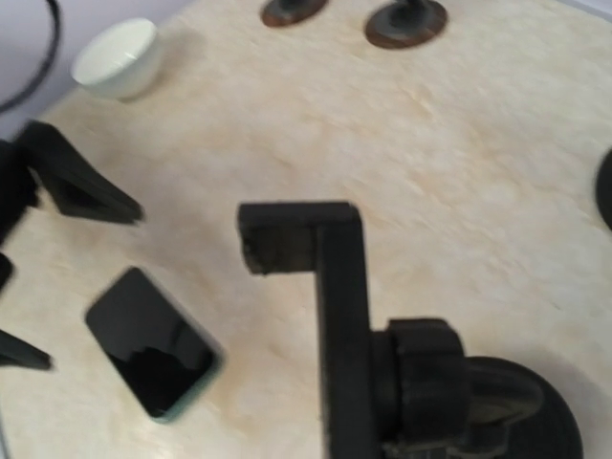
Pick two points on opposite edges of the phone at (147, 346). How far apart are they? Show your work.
Actual size ≈ 6.9 cm
Opposite edges: (120, 373), (181, 314)
Apparent size = √((181 − 120)² + (373 − 314)²) = 85 px
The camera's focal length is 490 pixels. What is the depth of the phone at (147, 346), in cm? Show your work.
Distance = focal length × actual size ÷ apparent size = 490 × 6.9 ÷ 85 = 39.8 cm
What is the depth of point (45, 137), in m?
0.259
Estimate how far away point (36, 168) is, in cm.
26.8
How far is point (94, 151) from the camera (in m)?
0.568
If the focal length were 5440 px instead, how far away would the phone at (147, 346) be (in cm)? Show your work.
Distance = focal length × actual size ÷ apparent size = 5440 × 6.9 ÷ 85 = 441.6 cm
